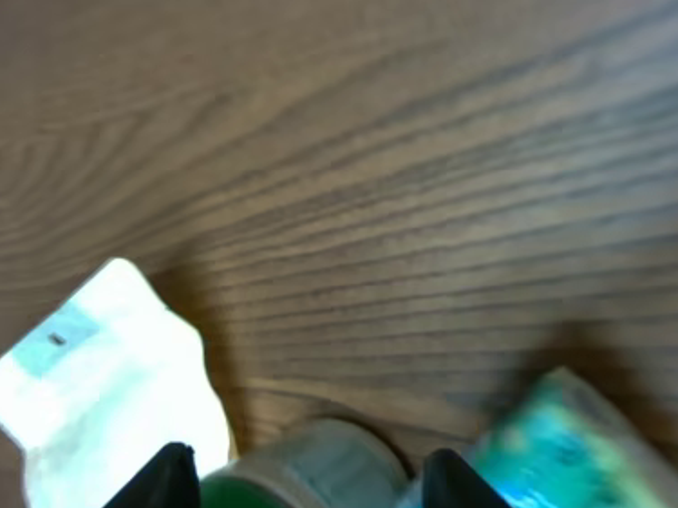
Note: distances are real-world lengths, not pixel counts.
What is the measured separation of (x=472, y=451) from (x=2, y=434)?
0.312 meters

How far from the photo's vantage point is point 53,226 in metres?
0.312

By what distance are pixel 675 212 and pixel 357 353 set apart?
4.46 inches

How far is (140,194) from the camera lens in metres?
0.274

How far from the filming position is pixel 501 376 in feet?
0.625

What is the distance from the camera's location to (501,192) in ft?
0.613

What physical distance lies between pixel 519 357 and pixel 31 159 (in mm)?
274

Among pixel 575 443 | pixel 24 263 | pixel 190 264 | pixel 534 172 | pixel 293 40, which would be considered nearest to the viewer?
pixel 575 443

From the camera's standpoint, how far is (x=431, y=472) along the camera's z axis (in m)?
0.088

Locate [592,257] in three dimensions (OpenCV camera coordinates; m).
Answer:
(0.075, 0.001, 0.174)

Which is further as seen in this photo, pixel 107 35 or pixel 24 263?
pixel 24 263

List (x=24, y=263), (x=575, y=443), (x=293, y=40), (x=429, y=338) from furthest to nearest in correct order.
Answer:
1. (x=24, y=263)
2. (x=293, y=40)
3. (x=429, y=338)
4. (x=575, y=443)

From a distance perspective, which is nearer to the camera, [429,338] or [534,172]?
[534,172]

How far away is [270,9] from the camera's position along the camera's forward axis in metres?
0.228

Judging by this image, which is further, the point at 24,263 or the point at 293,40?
the point at 24,263

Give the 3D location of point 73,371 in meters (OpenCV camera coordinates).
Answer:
(-0.125, 0.055, 0.271)

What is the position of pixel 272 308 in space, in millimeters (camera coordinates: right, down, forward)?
(-27, 22, 238)

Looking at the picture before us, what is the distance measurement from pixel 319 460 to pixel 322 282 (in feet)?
0.216

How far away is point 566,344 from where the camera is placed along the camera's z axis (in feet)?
0.588

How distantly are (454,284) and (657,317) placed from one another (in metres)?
0.060

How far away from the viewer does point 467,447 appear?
198 millimetres

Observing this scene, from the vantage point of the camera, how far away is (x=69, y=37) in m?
0.293

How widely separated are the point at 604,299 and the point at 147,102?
208mm
